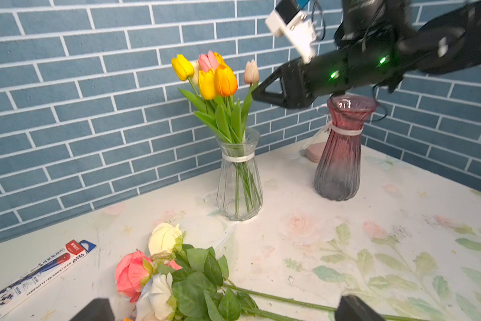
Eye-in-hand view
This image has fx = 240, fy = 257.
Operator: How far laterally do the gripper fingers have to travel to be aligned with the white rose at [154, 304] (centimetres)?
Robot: 9.1 left
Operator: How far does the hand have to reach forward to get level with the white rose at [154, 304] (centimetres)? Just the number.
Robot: 14.2
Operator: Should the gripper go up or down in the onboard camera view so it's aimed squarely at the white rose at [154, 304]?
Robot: down
